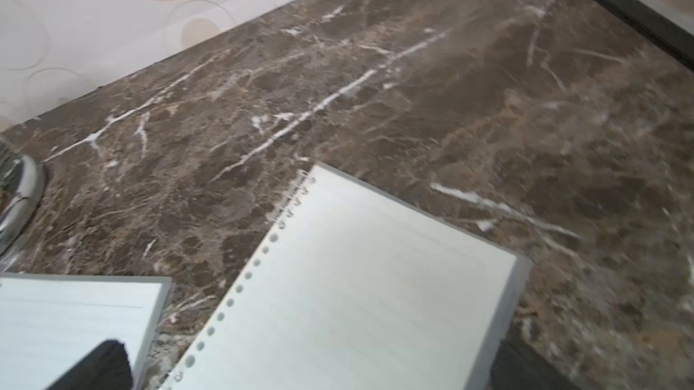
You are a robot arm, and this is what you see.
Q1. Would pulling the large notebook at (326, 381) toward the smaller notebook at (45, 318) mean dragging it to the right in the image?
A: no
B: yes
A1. A

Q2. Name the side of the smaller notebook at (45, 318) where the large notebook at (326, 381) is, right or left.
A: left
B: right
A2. B

